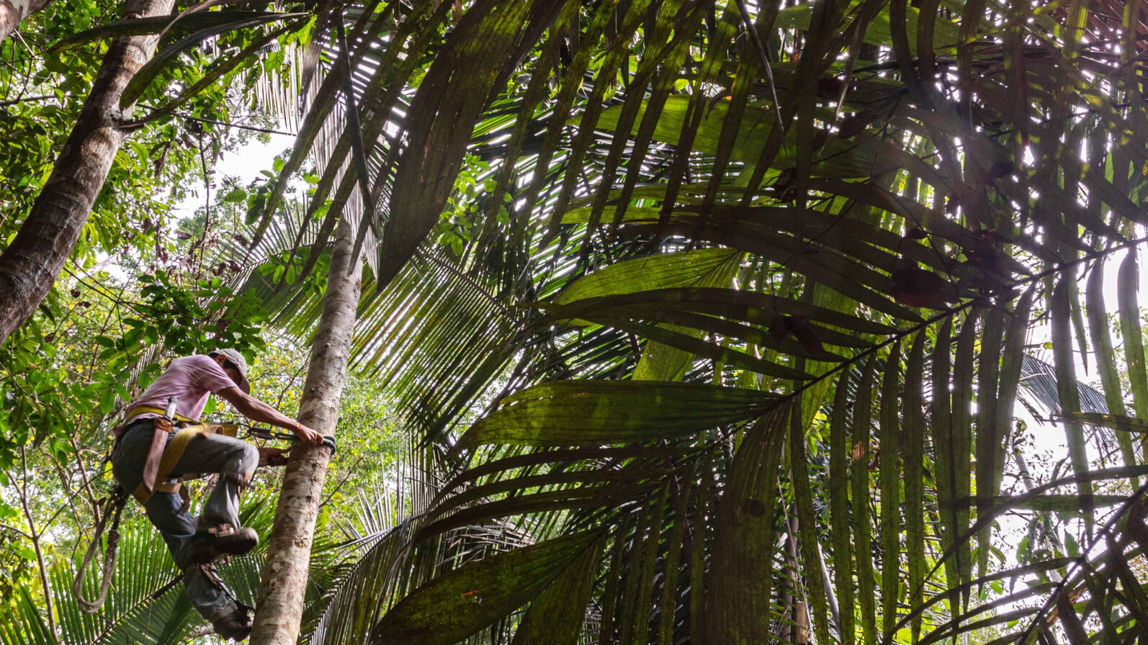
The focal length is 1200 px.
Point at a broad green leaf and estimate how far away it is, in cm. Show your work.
Location: (613, 411)
Endpoints: (472, 425), (771, 399)
Span in the image = sqrt((771 - 472)^2 + (425 - 399)^2) = 300 px
Real span: about 47.5 cm
Depth = focal length * real span / span in the image = 1200 * 47.5 / 300 = 190.0 cm
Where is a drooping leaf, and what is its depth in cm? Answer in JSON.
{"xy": [742, 605], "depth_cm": 187.3}
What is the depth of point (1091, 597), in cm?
188.1
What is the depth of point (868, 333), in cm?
194.7
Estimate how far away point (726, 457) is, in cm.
197.3
